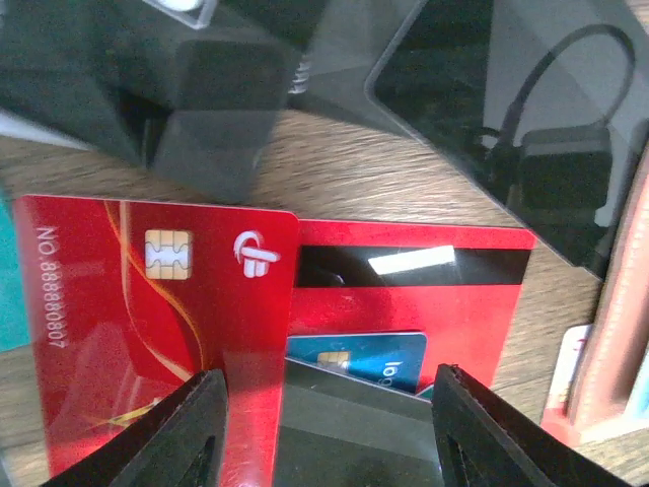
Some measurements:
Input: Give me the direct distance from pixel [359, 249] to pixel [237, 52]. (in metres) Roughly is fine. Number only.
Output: 0.05
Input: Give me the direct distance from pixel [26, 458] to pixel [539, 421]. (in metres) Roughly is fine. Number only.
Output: 0.15
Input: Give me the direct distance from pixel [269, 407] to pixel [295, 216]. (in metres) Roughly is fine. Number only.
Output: 0.05
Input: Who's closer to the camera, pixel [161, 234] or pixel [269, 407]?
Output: pixel [161, 234]
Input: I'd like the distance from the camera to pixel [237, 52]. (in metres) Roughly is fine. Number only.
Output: 0.07
